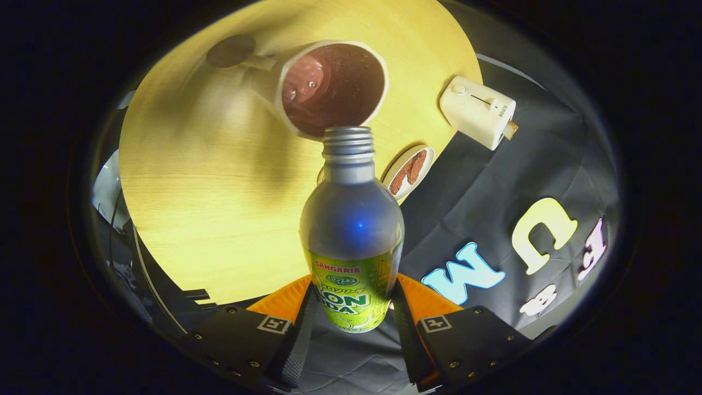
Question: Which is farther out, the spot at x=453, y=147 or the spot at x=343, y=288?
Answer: The spot at x=453, y=147

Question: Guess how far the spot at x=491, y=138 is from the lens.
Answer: About 11.3in

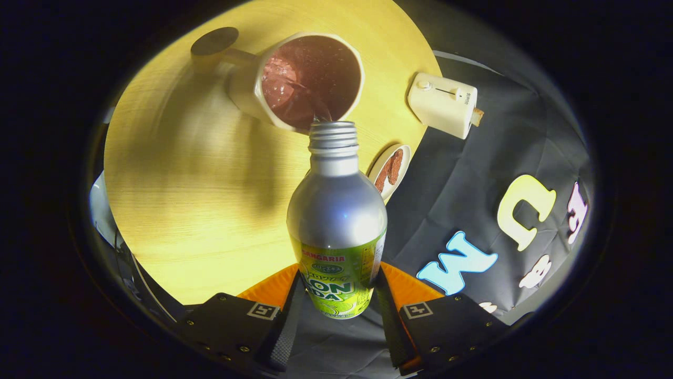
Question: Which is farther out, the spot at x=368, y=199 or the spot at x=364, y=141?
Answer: The spot at x=364, y=141

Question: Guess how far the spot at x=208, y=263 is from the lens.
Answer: About 8.5in

